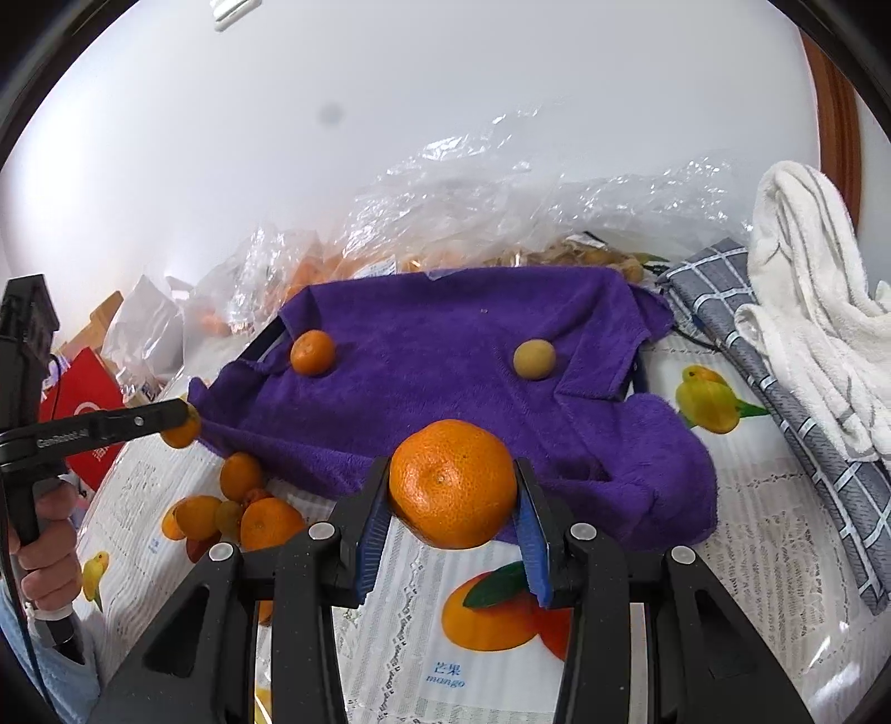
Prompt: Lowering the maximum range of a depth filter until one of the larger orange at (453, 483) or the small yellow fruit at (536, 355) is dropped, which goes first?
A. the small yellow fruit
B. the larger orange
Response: A. the small yellow fruit

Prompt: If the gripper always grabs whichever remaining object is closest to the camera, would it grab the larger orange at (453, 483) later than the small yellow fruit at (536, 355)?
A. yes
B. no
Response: B. no

